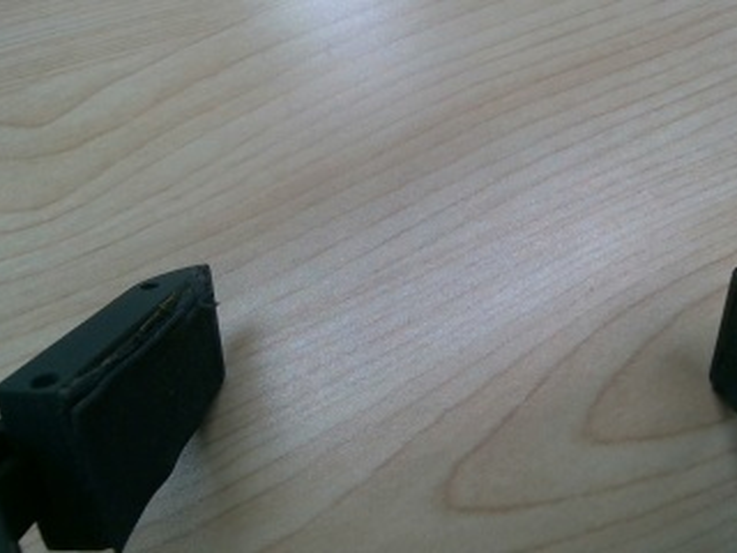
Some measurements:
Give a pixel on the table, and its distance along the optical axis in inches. [411, 173], 4.4 in
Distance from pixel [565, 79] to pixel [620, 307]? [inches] About 2.4 in.
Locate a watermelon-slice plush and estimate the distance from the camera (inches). I'd need a view that shows the watermelon-slice plush, and this one doesn't.
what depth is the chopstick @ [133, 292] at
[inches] I can't answer that: there isn't a chopstick in the photo.
